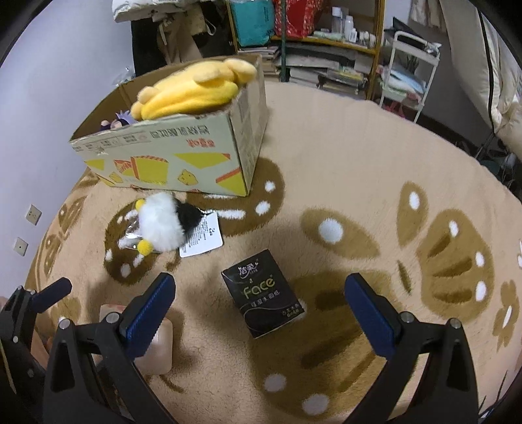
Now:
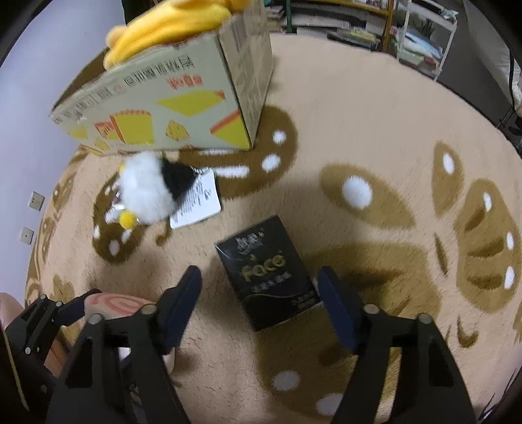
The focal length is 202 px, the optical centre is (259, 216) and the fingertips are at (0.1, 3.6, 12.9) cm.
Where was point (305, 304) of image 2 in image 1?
[292, 313]
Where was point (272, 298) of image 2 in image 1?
[266, 310]
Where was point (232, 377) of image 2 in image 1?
[229, 380]
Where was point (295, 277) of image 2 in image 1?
[283, 294]
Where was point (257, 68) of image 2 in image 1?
[254, 128]
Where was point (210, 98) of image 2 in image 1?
[219, 157]
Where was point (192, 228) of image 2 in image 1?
[198, 257]
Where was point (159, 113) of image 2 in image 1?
[175, 162]
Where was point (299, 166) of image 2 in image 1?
[285, 211]
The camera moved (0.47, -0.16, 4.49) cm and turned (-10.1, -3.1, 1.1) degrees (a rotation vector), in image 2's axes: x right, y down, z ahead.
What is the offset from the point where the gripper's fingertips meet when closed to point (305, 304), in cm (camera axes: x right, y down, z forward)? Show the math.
Match in image 1: (292, 313)
Lens distortion: too large to triangulate
Depth by eye ≈ 11.1 cm
Right of the camera ≈ 2.8 cm
Down from the camera ≈ 5.2 cm
Offset = (right, down, depth) − fingertips = (2.8, 5.2, 11.1) − (0.1, 3.6, 12.9) = (2.7, 1.6, -1.8) cm
Would the fingertips close on that exact spot? maybe
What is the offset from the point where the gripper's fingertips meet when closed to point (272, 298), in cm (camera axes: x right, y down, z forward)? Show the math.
Match in image 1: (266, 310)
Lens distortion: too large to triangulate
Depth by eye ≈ 11.4 cm
Right of the camera ≈ 0.7 cm
Down from the camera ≈ 4.9 cm
Offset = (right, down, depth) − fingertips = (0.7, 4.9, 11.4) − (0.1, 3.6, 12.9) = (0.6, 1.3, -1.5) cm
Would the fingertips close on that exact spot? yes
